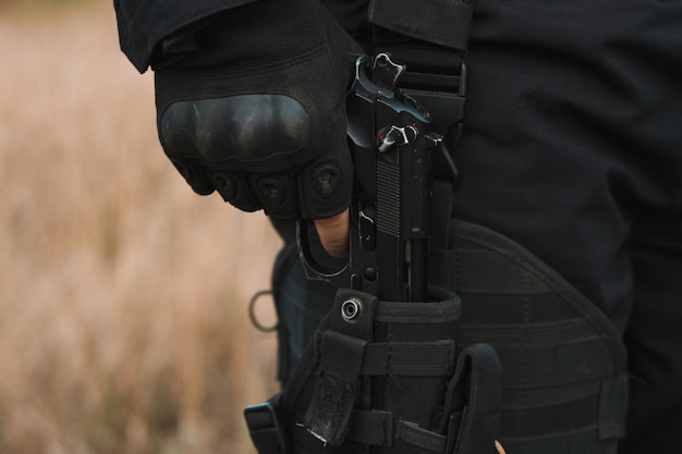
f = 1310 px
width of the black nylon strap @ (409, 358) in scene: 1.8 centimetres.
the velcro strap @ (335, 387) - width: 2.4 centimetres.
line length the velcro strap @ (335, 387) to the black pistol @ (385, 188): 11.3 centimetres.
